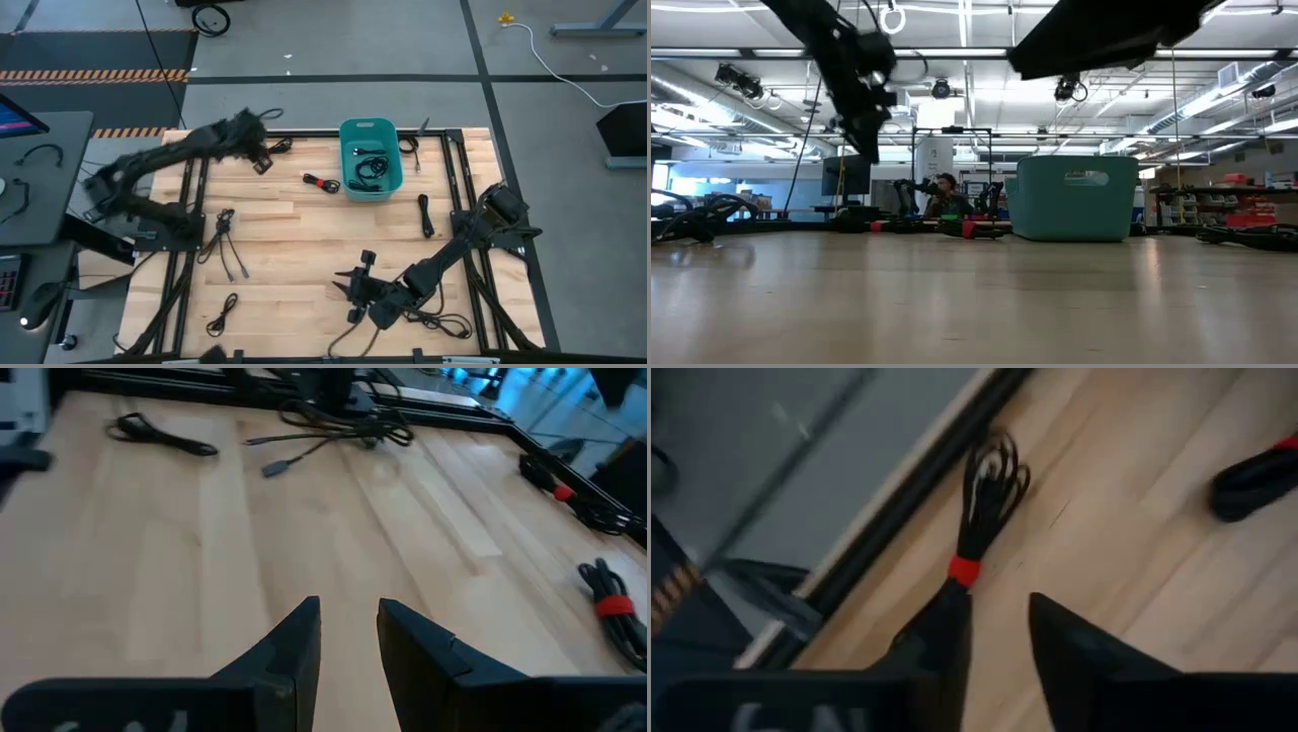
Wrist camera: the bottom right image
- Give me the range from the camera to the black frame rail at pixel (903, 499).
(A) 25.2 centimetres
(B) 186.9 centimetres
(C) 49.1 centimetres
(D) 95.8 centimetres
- A
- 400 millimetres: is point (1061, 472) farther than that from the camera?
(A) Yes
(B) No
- B
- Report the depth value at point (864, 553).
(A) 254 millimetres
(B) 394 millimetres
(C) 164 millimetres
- A
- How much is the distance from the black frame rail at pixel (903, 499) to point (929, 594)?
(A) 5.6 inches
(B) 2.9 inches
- B
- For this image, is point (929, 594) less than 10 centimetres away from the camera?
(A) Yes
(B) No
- B
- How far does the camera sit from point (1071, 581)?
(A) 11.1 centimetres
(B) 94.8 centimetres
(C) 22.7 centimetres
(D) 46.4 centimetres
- C
